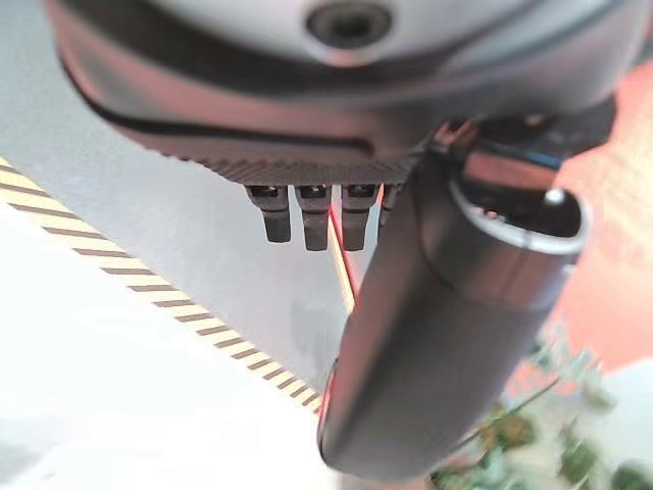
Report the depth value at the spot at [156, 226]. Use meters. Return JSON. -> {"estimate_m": 0.70}
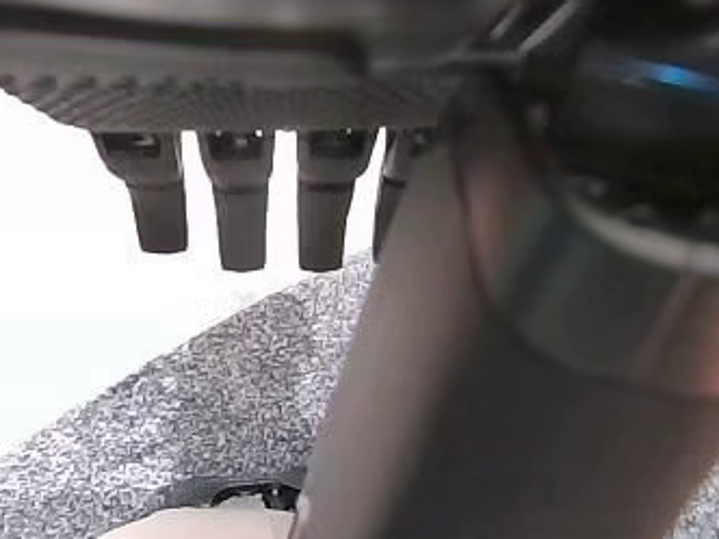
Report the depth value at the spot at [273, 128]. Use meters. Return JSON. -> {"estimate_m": 0.09}
